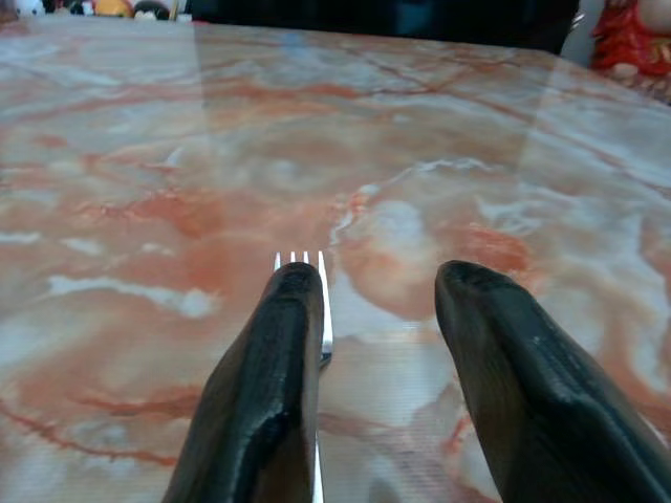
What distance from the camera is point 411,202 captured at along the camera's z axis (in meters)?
0.259

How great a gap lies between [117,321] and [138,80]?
1.146 ft

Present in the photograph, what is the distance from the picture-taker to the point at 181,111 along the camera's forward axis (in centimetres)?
36.0

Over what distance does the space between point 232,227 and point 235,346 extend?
16.1 cm

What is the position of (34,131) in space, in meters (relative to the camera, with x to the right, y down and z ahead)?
(-0.220, -0.088, 0.307)

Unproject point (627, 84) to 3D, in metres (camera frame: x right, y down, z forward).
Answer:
(0.832, -0.480, 1.203)

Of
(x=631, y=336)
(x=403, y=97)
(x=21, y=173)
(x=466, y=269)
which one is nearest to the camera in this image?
(x=466, y=269)

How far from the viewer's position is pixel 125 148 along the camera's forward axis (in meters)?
0.293

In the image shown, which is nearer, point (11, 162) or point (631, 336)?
point (631, 336)

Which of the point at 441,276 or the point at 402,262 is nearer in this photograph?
the point at 441,276

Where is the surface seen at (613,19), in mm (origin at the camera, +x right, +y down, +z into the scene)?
(788, -662, 1196)

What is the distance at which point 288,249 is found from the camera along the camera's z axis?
21.2 cm

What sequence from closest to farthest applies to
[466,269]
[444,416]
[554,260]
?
[466,269] → [444,416] → [554,260]

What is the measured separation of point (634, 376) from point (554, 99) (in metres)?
0.419

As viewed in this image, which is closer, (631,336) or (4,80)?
(631,336)

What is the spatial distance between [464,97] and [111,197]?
1.218ft

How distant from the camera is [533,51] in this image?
0.736 metres

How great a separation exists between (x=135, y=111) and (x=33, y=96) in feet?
0.327

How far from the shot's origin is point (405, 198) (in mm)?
263

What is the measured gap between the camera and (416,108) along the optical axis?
414 millimetres

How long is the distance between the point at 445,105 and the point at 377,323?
32.6cm

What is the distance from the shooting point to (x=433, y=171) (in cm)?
29.9

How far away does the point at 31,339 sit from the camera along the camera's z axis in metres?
0.158
